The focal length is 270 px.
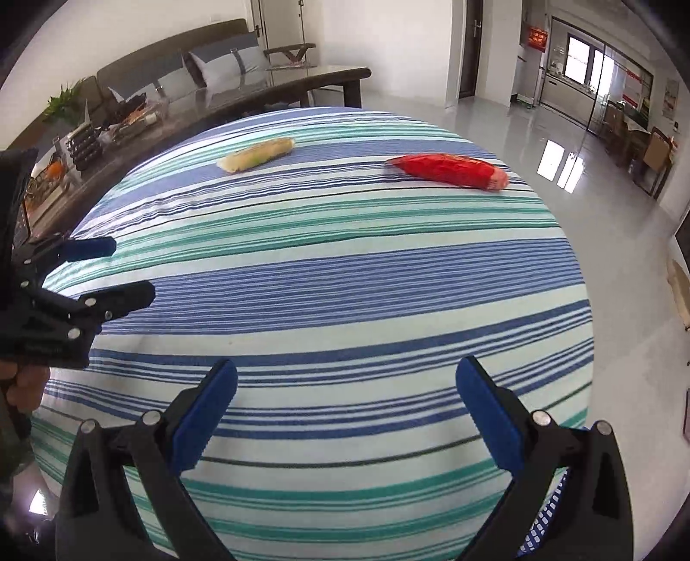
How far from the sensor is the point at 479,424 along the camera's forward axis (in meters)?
0.082

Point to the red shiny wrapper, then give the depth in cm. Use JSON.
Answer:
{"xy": [448, 171], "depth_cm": 21.0}

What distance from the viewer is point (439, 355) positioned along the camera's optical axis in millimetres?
127

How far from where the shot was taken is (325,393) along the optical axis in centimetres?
11.9

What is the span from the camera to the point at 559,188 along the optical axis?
1.121m

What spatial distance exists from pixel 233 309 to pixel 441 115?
232.0 cm

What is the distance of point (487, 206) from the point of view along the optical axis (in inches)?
8.03

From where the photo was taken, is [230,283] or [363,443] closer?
[363,443]

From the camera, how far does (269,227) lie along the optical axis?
7.61 inches

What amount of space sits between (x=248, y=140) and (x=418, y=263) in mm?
315

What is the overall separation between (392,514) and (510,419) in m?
0.067

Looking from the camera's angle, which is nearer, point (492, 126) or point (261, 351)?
point (261, 351)

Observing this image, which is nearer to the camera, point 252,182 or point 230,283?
point 230,283

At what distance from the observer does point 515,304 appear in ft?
0.467

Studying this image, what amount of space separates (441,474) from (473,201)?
0.211 metres

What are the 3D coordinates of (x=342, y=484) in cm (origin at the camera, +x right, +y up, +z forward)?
(-0.1, -8.4, 9.2)

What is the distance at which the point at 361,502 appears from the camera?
0.086m

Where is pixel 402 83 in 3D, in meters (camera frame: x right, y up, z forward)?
(0.536, 1.941, 1.911)
